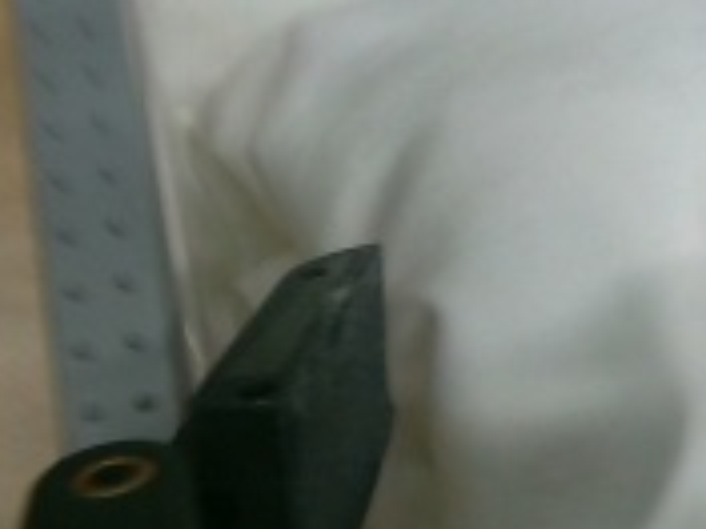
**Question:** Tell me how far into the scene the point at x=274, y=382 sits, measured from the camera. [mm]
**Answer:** approximately 76 mm

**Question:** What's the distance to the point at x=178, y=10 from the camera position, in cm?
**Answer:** approximately 20 cm

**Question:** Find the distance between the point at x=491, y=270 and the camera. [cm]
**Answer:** approximately 13 cm

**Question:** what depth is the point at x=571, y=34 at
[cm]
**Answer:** approximately 17 cm

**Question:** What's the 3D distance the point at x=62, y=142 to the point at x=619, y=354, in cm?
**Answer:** approximately 8 cm

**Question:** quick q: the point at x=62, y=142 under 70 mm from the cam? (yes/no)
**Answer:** no

